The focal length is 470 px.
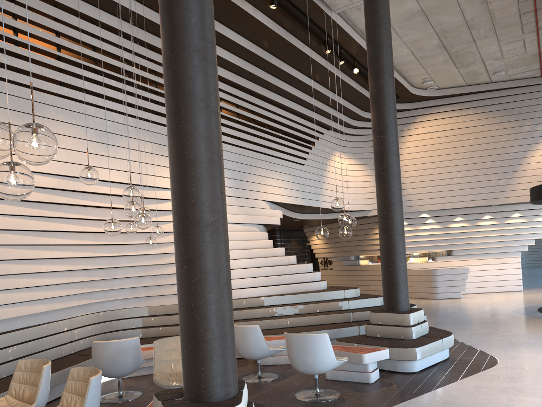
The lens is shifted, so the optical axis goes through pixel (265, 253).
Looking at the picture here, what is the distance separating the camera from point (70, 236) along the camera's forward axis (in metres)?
6.56

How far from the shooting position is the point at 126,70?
7.31 meters

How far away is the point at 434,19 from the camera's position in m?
9.35

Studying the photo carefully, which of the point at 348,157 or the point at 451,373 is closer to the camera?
the point at 451,373

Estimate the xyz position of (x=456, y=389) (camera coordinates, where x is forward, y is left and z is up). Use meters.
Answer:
(5.25, -2.15, -1.53)

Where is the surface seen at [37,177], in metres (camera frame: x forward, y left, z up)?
(5.88, 2.88, 0.96)

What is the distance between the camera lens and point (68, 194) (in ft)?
20.7

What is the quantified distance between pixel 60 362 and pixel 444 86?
1223 cm

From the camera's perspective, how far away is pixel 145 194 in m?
7.44

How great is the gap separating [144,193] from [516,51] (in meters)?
9.62

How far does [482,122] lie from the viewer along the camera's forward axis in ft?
44.6

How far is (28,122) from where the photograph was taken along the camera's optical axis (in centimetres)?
580

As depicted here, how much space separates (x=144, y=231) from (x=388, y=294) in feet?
13.1

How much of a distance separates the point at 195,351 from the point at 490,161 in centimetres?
1306

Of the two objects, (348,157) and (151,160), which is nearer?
(151,160)

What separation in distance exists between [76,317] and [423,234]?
36.5 feet

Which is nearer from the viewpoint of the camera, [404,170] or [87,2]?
[87,2]

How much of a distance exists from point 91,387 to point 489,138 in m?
13.4

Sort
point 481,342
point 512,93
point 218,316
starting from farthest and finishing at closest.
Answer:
point 512,93, point 481,342, point 218,316

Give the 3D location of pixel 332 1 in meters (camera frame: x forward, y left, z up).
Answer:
(8.15, -1.16, 4.41)

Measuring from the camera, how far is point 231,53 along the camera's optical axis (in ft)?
29.4

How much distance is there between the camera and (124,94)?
7.13 m

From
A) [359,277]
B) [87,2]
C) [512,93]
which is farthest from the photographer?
[359,277]
